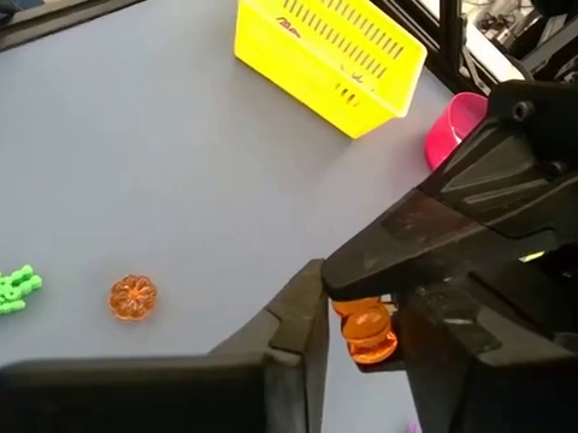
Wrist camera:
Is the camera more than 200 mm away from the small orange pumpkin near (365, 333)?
no
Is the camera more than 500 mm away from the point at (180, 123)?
no
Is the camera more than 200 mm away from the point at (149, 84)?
yes
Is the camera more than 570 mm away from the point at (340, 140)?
no
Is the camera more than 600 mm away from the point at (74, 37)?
no
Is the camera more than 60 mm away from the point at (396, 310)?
yes
